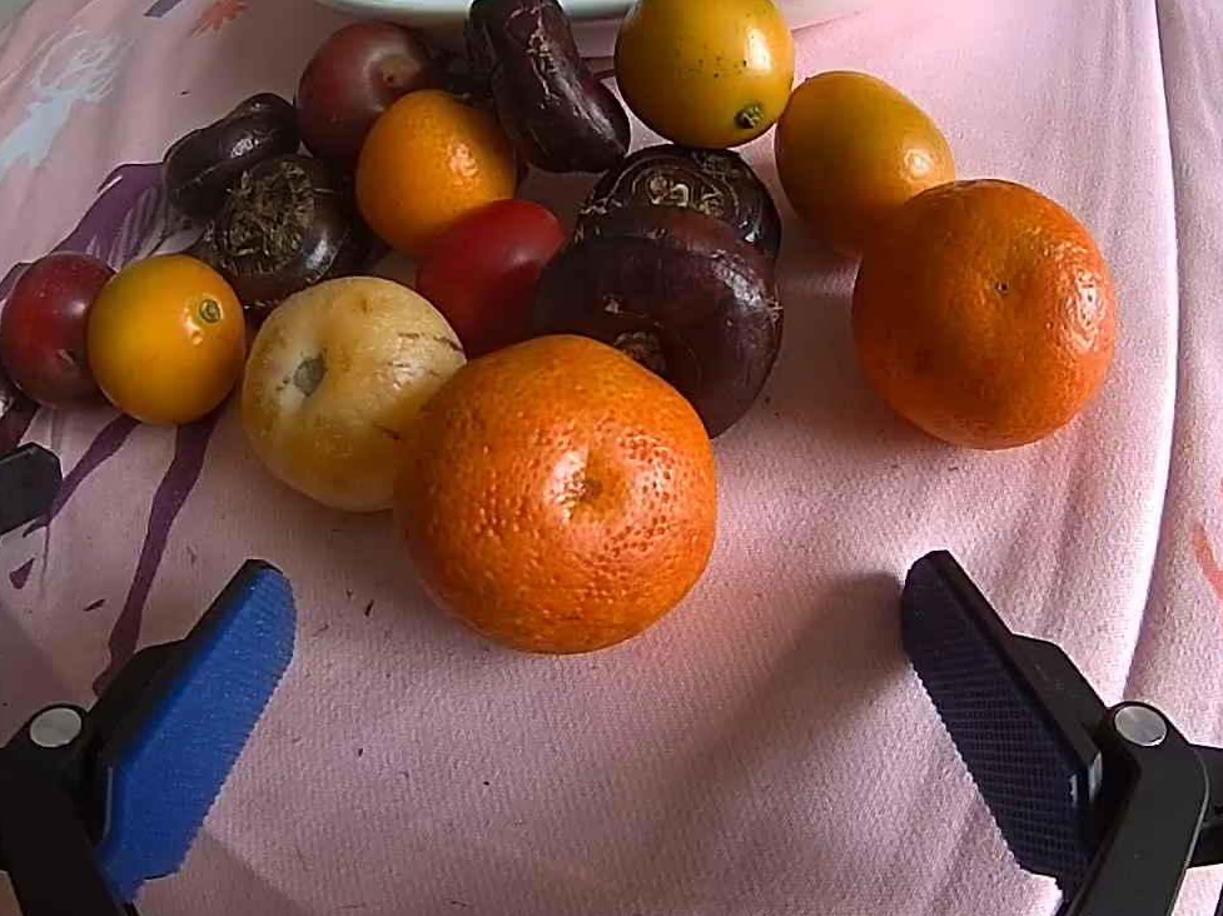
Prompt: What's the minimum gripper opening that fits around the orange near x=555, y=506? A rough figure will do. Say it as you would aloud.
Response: four centimetres

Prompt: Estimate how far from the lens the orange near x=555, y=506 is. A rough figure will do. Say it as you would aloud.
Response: ten centimetres

